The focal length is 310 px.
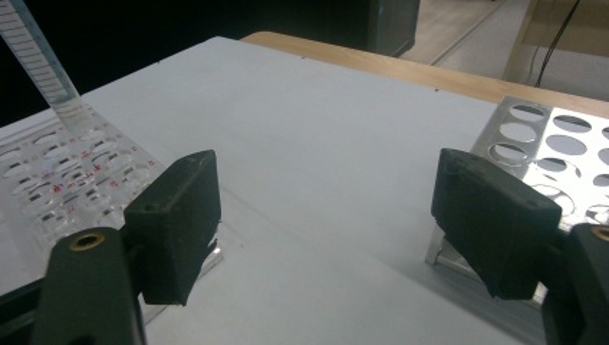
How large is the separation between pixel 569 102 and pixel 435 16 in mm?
2625

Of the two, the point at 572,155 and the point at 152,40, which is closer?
the point at 572,155

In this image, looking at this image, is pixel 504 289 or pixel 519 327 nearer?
pixel 504 289

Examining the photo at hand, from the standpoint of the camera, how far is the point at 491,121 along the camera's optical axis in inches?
7.49

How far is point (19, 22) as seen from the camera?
5.95 inches

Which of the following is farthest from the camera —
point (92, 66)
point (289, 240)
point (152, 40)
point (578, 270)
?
point (152, 40)

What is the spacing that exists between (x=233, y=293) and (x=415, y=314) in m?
0.113

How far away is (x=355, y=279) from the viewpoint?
0.660 feet

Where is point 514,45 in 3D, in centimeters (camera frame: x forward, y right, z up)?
(127.6, 86.7, 52.3)

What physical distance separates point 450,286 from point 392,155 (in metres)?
0.127

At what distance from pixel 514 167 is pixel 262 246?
0.164 m

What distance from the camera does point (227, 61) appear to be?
0.474 meters

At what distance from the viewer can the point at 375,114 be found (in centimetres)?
33.9

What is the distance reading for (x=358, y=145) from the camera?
302mm

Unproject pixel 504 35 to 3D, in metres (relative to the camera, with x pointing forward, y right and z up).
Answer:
(2.185, 1.414, 0.967)

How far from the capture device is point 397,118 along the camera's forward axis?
33.0 cm

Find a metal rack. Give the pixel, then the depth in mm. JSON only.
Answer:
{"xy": [553, 144], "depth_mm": 170}

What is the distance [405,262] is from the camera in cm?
20.7
